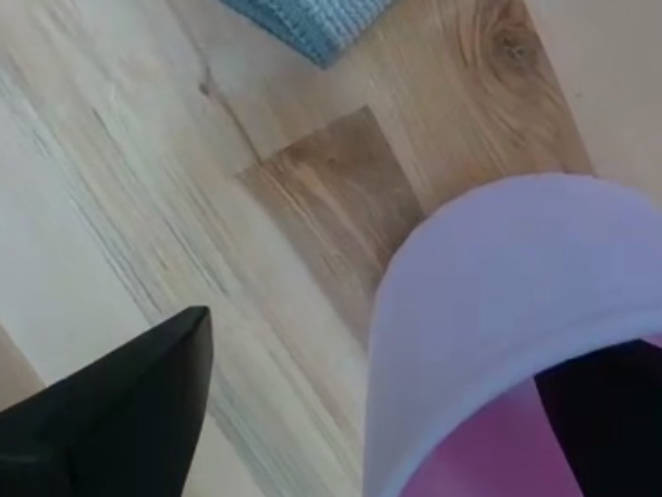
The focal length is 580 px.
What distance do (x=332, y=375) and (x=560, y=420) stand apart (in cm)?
8.9

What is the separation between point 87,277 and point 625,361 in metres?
0.146

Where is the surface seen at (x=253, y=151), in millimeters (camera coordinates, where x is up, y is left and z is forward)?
(26, 21, 156)

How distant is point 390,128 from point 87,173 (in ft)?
0.281

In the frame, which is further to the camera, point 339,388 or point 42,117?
point 339,388

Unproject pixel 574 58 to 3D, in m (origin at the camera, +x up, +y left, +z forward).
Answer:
(0.047, -0.060, 0.143)

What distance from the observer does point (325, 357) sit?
176 mm

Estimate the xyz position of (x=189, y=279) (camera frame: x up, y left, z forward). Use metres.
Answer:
(-0.009, 0.042, 0.170)

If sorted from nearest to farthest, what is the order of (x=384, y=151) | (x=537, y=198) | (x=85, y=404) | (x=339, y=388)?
(x=85, y=404), (x=537, y=198), (x=384, y=151), (x=339, y=388)

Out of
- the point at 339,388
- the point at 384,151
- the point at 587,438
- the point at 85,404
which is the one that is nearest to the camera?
the point at 85,404

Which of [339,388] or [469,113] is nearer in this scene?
[469,113]

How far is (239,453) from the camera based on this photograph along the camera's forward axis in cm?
19.0

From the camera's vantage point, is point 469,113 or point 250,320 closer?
point 469,113

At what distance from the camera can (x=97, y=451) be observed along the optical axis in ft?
0.208

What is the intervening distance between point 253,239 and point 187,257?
0.068 feet

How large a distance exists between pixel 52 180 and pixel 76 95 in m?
0.026

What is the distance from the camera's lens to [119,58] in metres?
0.150

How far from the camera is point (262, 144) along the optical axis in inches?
6.11

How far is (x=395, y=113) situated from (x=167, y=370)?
9.4 cm

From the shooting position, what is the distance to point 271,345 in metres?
0.176

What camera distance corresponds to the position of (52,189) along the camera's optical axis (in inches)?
6.44

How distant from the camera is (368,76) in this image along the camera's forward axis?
14.7 centimetres

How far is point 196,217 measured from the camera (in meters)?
0.164
